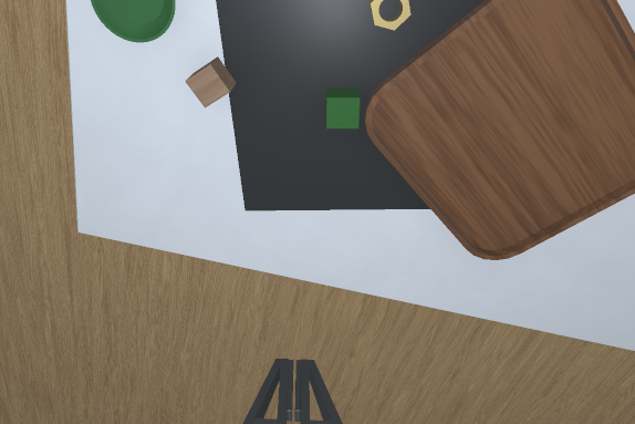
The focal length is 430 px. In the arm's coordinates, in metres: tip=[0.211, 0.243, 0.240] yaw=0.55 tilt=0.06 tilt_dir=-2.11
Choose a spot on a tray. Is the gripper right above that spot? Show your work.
Tray: at (521, 112)
Where the gripper would land: (319, 81)
Error right in the picture ≈ 0.201 m
Error up in the picture ≈ -0.022 m
Picture right, in the arm's axes = (cos(yaw), sin(yaw)) = (cos(0.55), sin(0.55)) = (0.853, 0.523)
Picture up, in the arm's axes = (-sin(yaw), cos(yaw)) = (-0.523, 0.853)
Move = error right × picture right + error up × picture up = 0.201 × (0.853, 0.523) + (-0.022) × (-0.523, 0.853) = (0.183, 0.086) m
Goal = tip + move = (0.211, 0.243) + (0.183, 0.086) = (0.394, 0.329) m
Length of the move = √(0.183² + 0.086²) = 0.202 m
Lined up (within 0.02 m)? 0.202 ≥ 0.02, so no
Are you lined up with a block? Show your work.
Block: at (343, 107)
Where the gripper would land: (319, 81)
Error right in the picture ≈ 0.024 m
Error up in the picture ≈ -0.016 m
Picture right, in the arm's axes = (cos(yaw), sin(yaw)) = (cos(0.55), sin(0.55)) = (0.853, 0.523)
Picture up, in the arm's axes = (-sin(yaw), cos(yaw)) = (-0.523, 0.853)
Move = error right × picture right + error up × picture up = 0.024 × (0.853, 0.523) + (-0.016) × (-0.523, 0.853) = (0.029, -0.001) m
Goal = tip + move = (0.211, 0.243) + (0.029, -0.001) = (0.240, 0.242) m
Length of the move = √(0.029² + (-0.001)²) = 0.029 m
Lined up (within 0.02 m)? 0.029 ≥ 0.02, so no
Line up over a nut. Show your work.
Nut: at (398, 17)
Where the gripper would land: (319, 81)
Error right in the picture ≈ 0.067 m
Error up in the picture ≈ 0.066 m
Picture right, in the arm's axes = (cos(yaw), sin(yaw)) = (cos(0.55), sin(0.55)) = (0.853, 0.523)
Picture up, in the arm's axes = (-sin(yaw), cos(yaw)) = (-0.523, 0.853)
Move = error right × picture right + error up × picture up = 0.067 × (0.853, 0.523) + 0.066 × (-0.523, 0.853) = (0.023, 0.091) m
Goal = tip + move = (0.211, 0.243) + (0.023, 0.091) = (0.234, 0.334) m
Length of the move = √(0.023² + 0.091²) = 0.094 m
Lined up already (within 0.02 m)? 0.094 ≥ 0.02, so no
